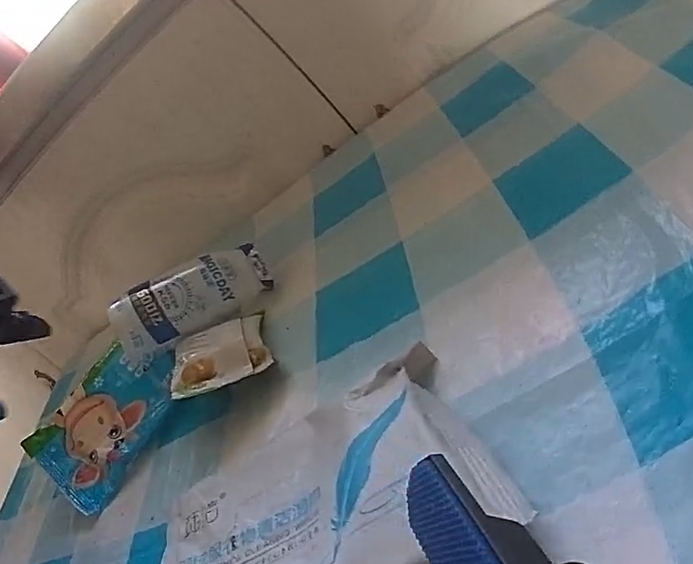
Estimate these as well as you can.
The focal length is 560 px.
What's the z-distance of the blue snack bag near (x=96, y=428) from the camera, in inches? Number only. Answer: 11.9
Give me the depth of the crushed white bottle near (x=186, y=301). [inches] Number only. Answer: 11.8
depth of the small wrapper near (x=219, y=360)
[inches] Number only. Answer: 10.8
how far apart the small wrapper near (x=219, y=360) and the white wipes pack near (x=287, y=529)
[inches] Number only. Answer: 4.6
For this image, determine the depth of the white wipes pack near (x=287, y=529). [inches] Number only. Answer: 7.0
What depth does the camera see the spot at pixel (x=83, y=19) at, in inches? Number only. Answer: 12.9
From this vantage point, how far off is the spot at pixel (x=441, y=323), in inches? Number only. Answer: 8.9
